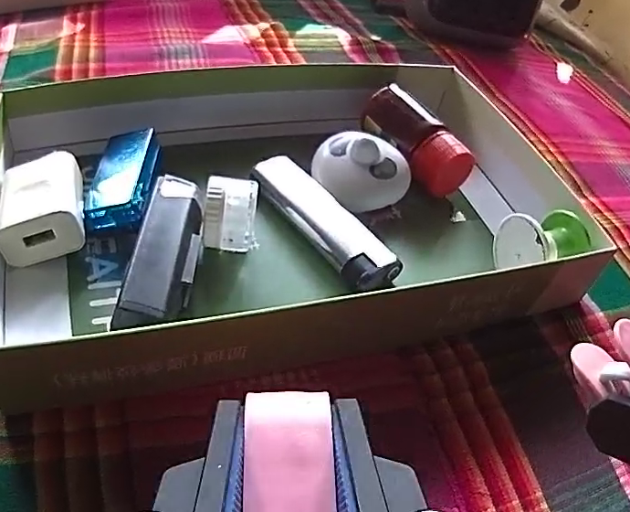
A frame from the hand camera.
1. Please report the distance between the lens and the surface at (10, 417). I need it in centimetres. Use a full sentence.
From the lens, the surface at (10, 417) is about 15.3 centimetres away.
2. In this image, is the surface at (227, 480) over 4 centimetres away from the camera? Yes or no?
Yes
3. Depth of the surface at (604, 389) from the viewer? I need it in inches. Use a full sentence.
From the viewpoint of this photo, the surface at (604, 389) is 5.7 inches away.
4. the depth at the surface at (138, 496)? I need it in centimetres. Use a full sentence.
From the lens, the surface at (138, 496) is about 14.6 centimetres away.
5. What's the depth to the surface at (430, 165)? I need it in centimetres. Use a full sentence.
In camera coordinates, the surface at (430, 165) has a depth of 25.0 centimetres.
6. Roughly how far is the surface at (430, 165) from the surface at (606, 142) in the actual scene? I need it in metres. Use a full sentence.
Measured point to point, the surface at (430, 165) and the surface at (606, 142) are 0.200 metres apart.
